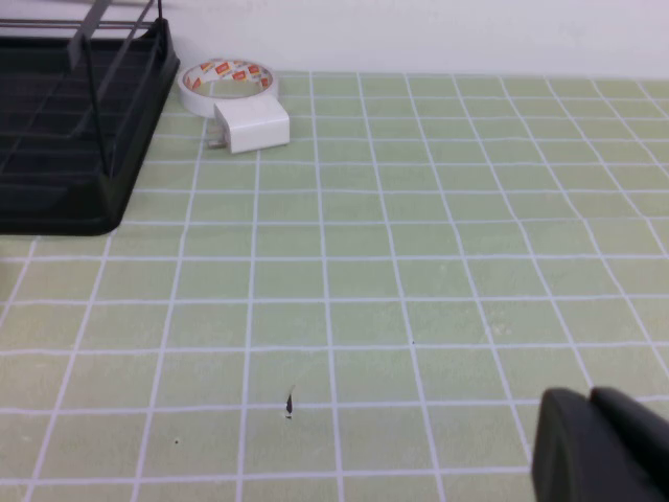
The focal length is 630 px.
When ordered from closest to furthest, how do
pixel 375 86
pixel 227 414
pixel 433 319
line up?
pixel 227 414
pixel 433 319
pixel 375 86

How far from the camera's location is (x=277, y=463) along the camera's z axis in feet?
1.05

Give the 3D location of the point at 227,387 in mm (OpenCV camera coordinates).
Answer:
(-58, 68, 353)

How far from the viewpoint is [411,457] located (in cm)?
32.8

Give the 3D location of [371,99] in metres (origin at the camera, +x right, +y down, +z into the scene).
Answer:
(0.038, -0.159, 0.612)

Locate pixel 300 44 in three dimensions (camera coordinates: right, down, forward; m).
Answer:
(-0.033, -0.224, 0.647)

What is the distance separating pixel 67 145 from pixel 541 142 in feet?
1.29

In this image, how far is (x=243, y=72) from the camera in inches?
24.56

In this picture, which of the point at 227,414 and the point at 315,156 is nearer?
the point at 227,414

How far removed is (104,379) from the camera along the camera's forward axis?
352 millimetres

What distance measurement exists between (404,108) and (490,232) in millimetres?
189

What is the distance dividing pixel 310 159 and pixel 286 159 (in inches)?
0.79

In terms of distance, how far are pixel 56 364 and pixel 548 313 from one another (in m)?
0.30

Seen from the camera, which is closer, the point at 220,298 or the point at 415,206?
the point at 220,298

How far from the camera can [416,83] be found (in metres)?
0.64

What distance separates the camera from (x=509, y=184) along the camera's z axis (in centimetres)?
52.0

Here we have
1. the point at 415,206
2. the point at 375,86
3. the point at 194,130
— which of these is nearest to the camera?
the point at 415,206

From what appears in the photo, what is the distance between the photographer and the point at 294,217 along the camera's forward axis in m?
0.47

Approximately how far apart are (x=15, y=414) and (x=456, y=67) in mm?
530

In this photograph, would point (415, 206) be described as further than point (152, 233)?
Yes

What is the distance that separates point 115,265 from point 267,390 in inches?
5.64

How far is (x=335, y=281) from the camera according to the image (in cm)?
42.2

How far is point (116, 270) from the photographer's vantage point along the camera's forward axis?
416 millimetres
